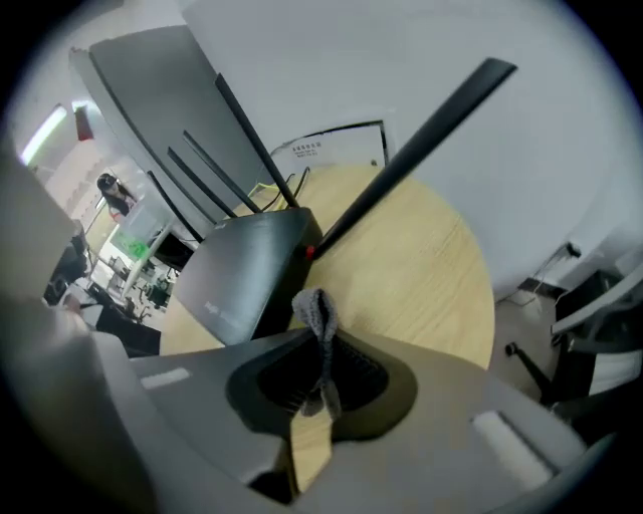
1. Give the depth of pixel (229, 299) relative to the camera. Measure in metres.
Roughly 0.129 m.
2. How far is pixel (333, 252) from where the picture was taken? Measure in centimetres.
Roughly 16.2 cm.
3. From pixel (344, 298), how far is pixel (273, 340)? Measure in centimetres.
Roughly 6.9 cm.
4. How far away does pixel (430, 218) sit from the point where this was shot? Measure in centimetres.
Roughly 13.8 cm.
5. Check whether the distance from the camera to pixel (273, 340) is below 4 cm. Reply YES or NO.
NO.
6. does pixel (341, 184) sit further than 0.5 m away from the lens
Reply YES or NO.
NO.
